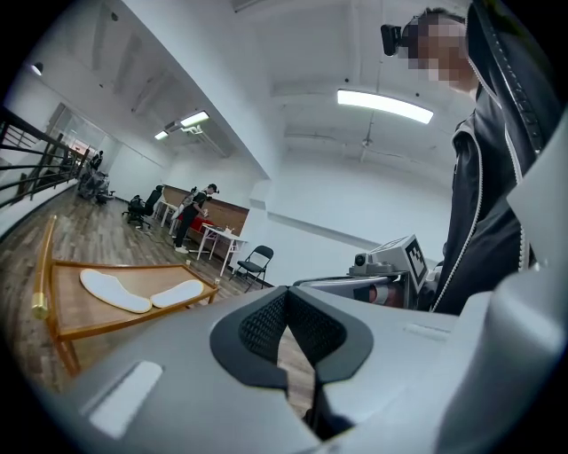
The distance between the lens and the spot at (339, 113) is 1.84 metres.
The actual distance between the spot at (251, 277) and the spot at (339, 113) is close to 3.55 metres.
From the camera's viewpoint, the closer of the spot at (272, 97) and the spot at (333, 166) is the spot at (272, 97).
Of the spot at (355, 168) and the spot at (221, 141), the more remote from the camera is the spot at (221, 141).
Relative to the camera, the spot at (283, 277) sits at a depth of 2.45 metres.
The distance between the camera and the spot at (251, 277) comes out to 2.60 metres.
